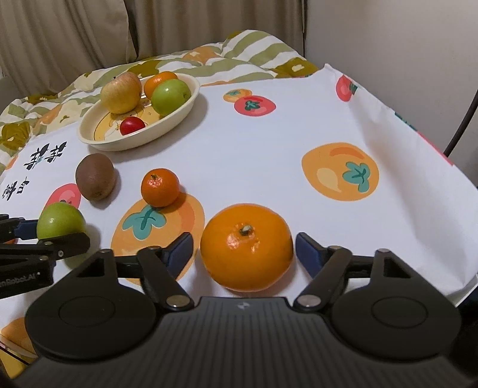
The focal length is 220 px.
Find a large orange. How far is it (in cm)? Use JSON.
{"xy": [246, 241], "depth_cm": 11.0}
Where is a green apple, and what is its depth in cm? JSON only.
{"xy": [171, 93], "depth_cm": 26.0}
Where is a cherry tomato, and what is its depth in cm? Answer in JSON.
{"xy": [131, 123], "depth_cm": 25.2}
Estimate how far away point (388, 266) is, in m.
0.074
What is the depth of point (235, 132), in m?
0.270
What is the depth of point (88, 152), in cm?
27.1
